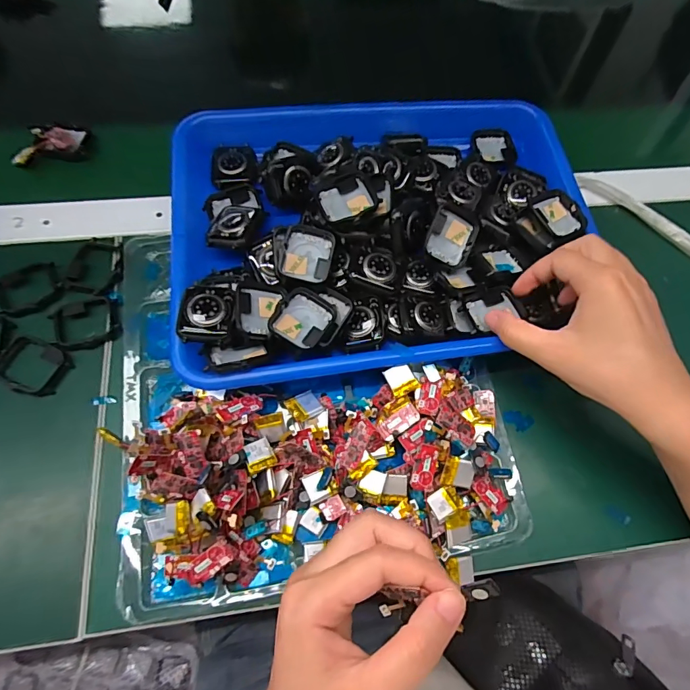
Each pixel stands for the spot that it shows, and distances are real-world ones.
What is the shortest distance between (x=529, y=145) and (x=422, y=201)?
0.145 metres

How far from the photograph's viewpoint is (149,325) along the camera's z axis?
0.347m

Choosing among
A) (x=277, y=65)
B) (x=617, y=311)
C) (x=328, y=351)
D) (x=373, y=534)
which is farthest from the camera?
(x=277, y=65)

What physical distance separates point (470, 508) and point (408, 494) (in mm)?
46

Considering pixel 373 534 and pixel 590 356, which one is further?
pixel 590 356

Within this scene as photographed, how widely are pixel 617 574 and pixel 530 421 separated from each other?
0.426 m

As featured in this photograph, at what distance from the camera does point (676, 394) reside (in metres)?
0.229

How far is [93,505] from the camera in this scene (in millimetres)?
298

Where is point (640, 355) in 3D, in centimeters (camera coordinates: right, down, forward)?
(17.0, 0.6, 23.3)

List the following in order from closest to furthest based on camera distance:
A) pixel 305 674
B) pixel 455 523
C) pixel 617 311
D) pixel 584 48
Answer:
pixel 305 674
pixel 617 311
pixel 455 523
pixel 584 48

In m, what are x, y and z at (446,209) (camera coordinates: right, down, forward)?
(0.079, -0.102, 0.330)

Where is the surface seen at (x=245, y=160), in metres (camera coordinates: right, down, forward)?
(-0.080, -0.152, 0.384)

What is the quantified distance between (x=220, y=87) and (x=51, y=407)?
94.7 centimetres

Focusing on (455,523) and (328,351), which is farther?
(328,351)

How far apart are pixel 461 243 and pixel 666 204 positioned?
0.266 m

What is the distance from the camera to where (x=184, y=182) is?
0.359 metres

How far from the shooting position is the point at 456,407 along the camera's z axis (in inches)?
11.37

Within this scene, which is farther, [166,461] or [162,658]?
[162,658]

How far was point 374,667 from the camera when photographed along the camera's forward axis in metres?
0.170

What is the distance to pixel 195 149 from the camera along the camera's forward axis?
37.2 centimetres

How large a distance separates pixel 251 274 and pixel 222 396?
0.097 metres

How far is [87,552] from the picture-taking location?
287mm

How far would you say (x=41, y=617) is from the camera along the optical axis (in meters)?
0.272
